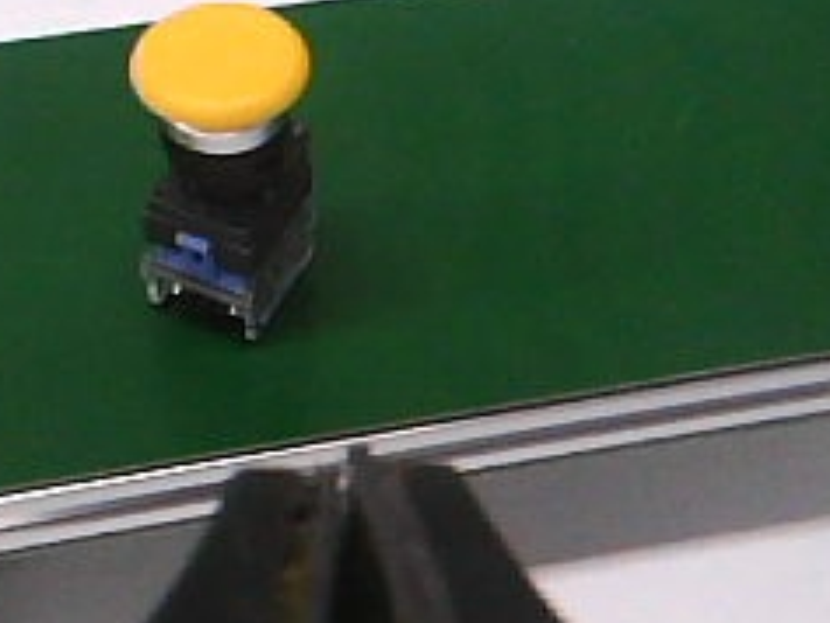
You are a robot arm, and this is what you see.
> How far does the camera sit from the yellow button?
Around 346 millimetres.
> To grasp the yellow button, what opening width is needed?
Around 36 millimetres.
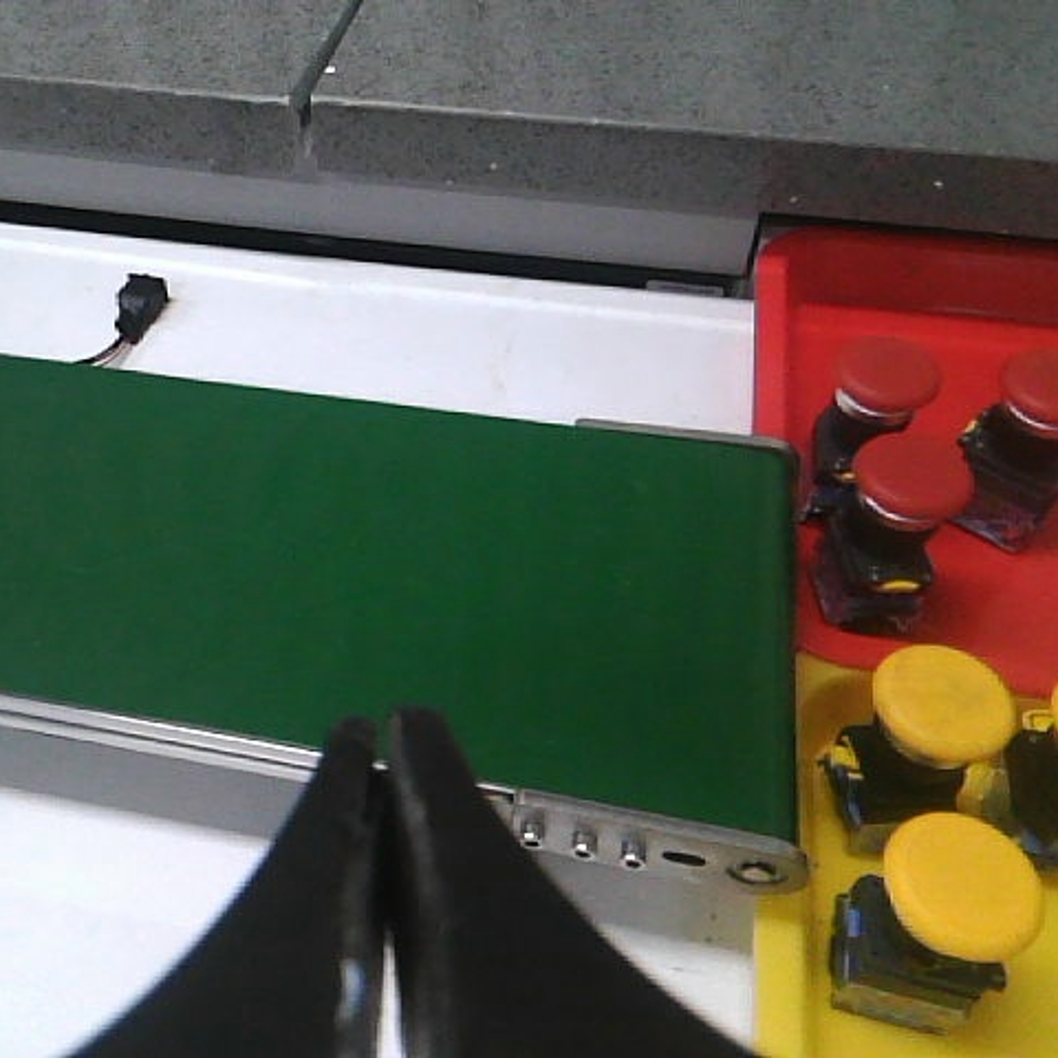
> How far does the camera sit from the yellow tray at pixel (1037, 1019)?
Around 324 millimetres.
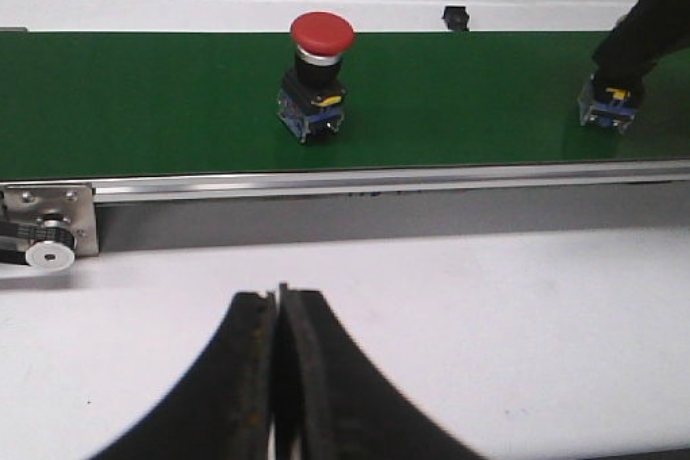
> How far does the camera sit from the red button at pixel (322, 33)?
Around 382 millimetres.
